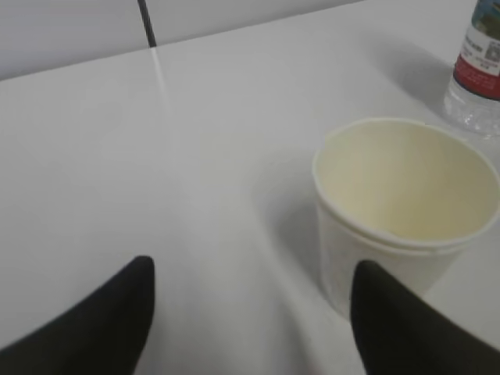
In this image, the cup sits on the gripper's right.
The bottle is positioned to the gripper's right.
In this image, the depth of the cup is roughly 22 centimeters.
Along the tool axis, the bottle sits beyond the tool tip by 19 centimeters.
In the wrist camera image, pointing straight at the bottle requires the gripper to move up.
